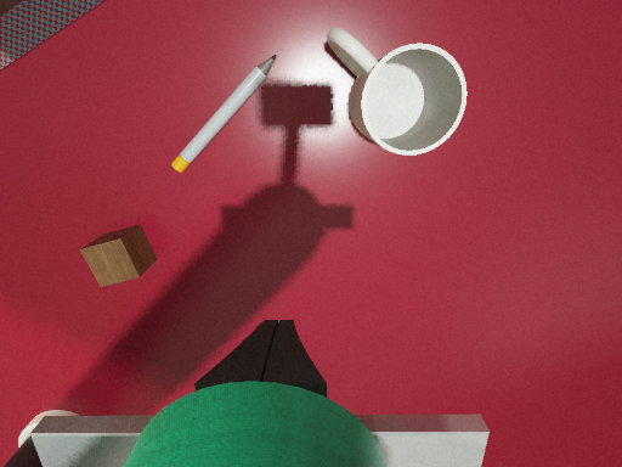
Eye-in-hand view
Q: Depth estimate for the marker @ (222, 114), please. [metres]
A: 0.296m
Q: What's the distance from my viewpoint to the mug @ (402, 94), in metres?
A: 0.297m
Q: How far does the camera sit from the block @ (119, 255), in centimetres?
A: 31.2cm
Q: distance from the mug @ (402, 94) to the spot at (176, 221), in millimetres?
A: 238mm
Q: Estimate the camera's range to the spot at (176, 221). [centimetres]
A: 34.2cm
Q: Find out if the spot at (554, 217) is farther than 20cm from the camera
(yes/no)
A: yes
